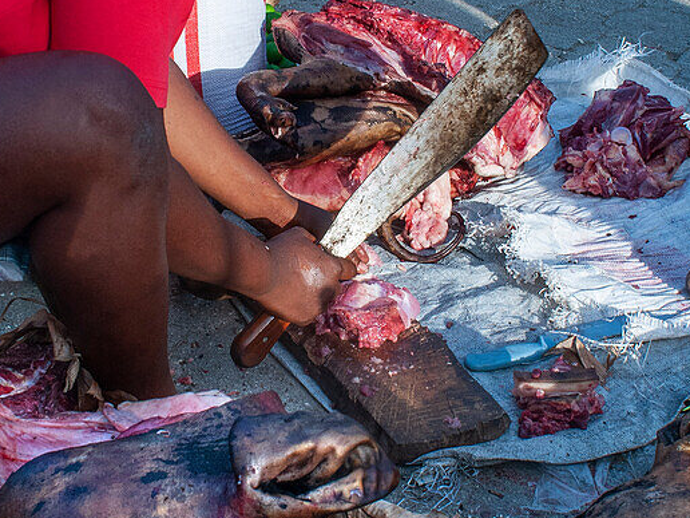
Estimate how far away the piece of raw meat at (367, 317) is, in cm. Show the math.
Opposite edges: (318, 316), (418, 316)
Real size: about 26.5 cm
Apparent size = 418 - 318 = 100 px
Focal length: about 1060 px
Distance from the camera = focal length * real size / apparent size = 1060 * 26.5 / 100 = 280.9 cm
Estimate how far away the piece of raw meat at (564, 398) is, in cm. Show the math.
Opposite edges: (515, 398), (603, 398)
Real size: about 21.8 cm
Apparent size = 603 - 515 = 88 px
Distance from the camera = focal length * real size / apparent size = 1060 * 21.8 / 88 = 262.6 cm
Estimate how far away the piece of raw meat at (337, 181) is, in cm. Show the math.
Opposite edges: (271, 173), (389, 145)
Real size: about 36.4 cm
Apparent size = sqrt((389 - 271)^2 + (173 - 145)^2) = 121 px
Distance from the camera = focal length * real size / apparent size = 1060 * 36.4 / 121 = 318.9 cm
